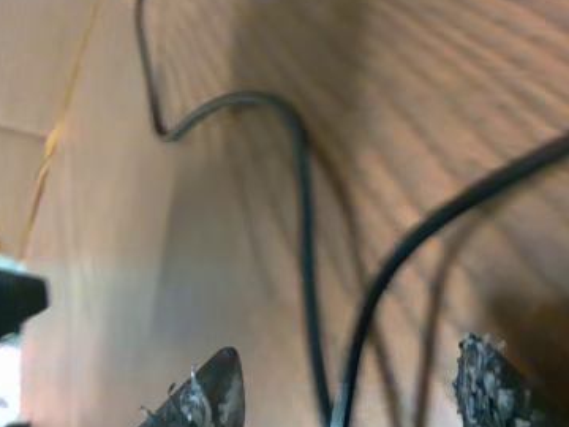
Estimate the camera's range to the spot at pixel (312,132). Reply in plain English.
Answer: Maybe 177 millimeters.
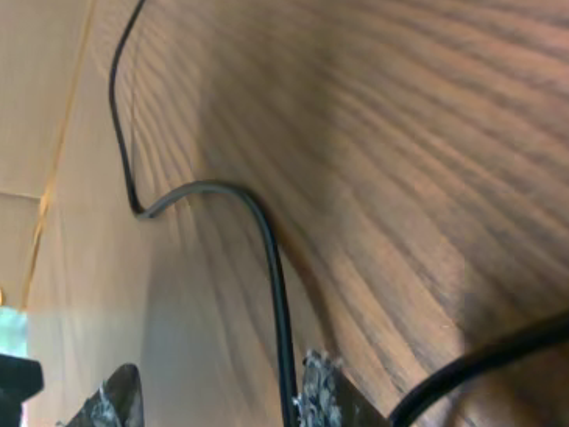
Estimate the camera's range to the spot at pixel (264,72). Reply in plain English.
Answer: Maybe 199 millimeters.
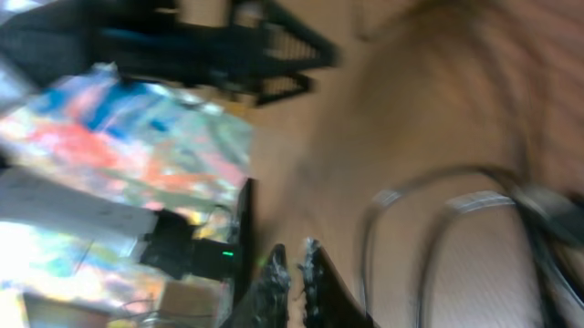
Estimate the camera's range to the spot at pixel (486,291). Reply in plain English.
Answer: Maybe 154 millimeters.
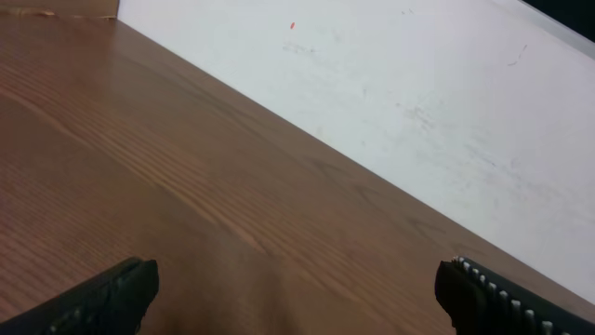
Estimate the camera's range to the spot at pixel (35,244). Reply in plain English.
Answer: Maybe 229 millimeters.
